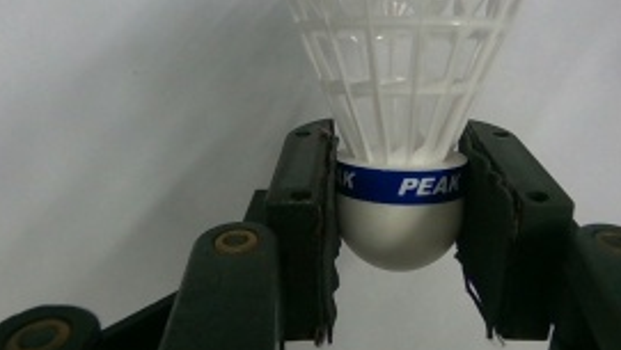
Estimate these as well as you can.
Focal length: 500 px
<question>Which has the larger distance to the camera, the point at (124, 131) or the point at (489, 202)?</question>
<answer>point at (124, 131)</answer>
<question>Which has the larger distance to the camera, the point at (415, 220) or the point at (310, 346)?</question>
<answer>point at (310, 346)</answer>
<question>Which has the larger distance to the camera, the point at (21, 229) or the point at (537, 179)?</question>
<answer>point at (21, 229)</answer>
